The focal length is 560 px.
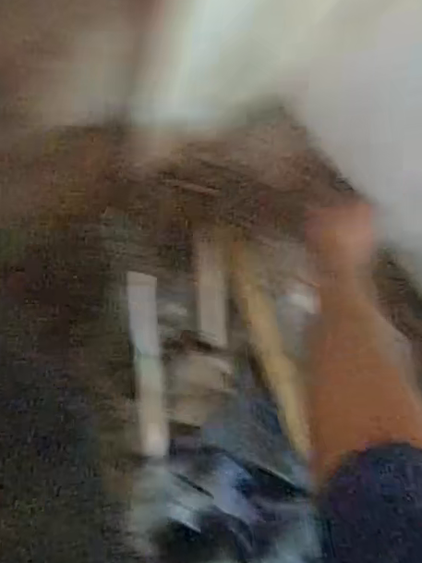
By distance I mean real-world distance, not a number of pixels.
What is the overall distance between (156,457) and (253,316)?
20.2 cm

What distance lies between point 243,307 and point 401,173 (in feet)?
0.80

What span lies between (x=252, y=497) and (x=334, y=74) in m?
0.51

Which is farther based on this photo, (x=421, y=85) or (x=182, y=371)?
(x=182, y=371)

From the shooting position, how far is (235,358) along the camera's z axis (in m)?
0.69

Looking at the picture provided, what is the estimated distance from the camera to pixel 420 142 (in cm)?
63.7

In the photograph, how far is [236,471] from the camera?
2.193ft

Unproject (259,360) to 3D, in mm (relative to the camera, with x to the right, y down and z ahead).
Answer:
(58, 93, 690)

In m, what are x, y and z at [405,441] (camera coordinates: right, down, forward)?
(0.209, 0.171, 0.642)

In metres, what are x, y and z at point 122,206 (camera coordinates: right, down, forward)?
(-0.106, -0.090, 0.659)

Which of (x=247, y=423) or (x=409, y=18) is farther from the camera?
(x=247, y=423)

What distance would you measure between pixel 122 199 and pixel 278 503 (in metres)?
0.39

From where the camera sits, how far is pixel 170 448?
26.69 inches

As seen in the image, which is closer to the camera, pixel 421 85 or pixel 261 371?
pixel 421 85

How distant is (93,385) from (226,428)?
165 millimetres

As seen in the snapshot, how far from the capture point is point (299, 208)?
68.7cm

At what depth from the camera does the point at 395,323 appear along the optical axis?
0.68 metres

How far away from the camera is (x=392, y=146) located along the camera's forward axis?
663 millimetres

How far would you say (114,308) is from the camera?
680 millimetres

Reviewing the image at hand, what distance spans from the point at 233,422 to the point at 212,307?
0.14m

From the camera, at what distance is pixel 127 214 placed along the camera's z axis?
26.10 inches
